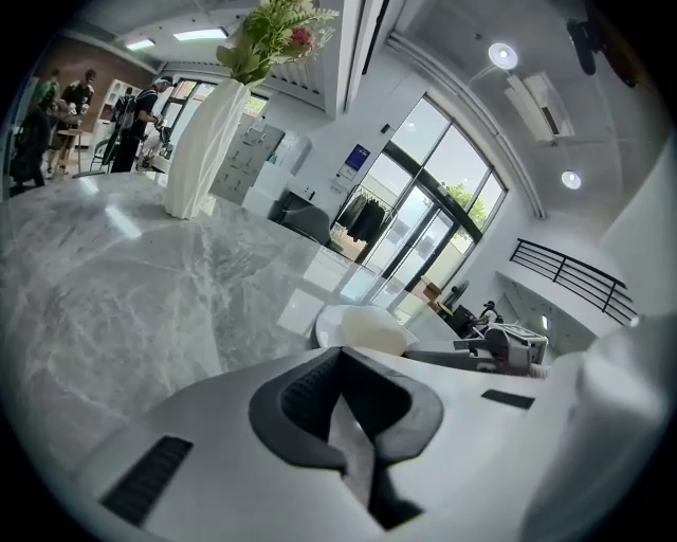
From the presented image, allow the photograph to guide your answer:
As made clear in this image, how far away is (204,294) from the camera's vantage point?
127 millimetres

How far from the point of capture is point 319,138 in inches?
95.13

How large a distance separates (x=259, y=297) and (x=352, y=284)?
264mm

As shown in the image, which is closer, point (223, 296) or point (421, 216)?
point (223, 296)

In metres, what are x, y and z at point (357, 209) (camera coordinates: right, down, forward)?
(0.344, -1.110, 2.759)

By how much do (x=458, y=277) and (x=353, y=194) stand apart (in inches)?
134.12

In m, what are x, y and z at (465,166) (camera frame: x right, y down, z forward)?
(3.118, -2.538, 2.875)

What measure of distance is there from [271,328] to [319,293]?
0.123 m

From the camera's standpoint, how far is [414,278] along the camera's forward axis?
3.869 meters

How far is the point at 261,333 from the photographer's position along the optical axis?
0.137 m

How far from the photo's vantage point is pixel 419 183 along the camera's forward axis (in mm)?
3033

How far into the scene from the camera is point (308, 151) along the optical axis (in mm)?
2458

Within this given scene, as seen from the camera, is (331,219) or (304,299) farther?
(331,219)

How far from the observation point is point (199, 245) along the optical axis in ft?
0.567

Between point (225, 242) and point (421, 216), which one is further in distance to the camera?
point (421, 216)

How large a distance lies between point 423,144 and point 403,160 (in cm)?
67.9

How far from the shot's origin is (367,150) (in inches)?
100.28
